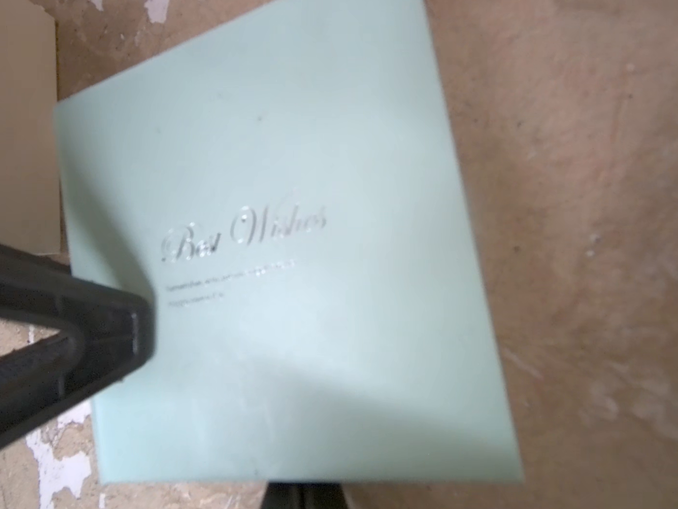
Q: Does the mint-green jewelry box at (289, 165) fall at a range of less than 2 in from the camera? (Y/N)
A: N
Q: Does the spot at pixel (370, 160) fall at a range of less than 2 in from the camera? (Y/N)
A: N
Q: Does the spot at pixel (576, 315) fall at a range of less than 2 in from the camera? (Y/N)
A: N
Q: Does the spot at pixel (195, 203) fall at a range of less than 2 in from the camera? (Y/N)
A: N
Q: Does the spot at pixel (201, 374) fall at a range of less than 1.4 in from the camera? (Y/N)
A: N
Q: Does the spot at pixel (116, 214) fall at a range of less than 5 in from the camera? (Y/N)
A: Y
